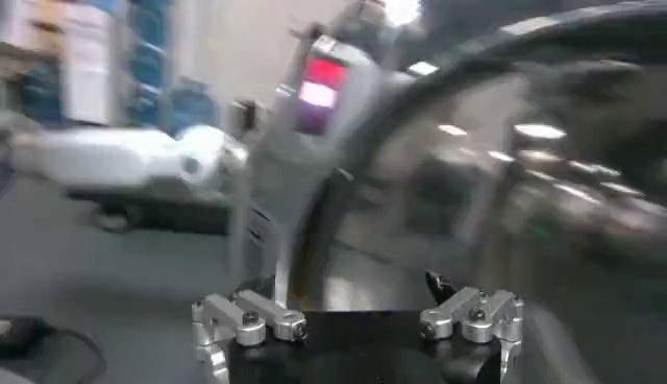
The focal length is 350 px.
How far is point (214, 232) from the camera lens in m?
1.49

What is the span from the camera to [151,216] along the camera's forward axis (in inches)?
55.29
